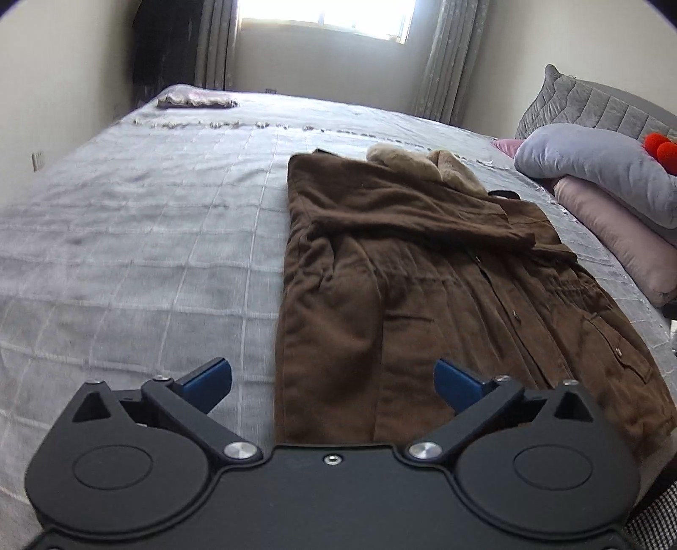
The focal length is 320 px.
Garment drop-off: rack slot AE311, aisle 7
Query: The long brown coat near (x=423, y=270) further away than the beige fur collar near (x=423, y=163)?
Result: nope
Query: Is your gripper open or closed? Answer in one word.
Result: Open
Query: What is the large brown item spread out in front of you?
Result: It is a brown coat.
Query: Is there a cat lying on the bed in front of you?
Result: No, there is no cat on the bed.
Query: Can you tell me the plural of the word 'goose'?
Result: Geese
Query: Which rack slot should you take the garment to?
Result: Rack slot AE311
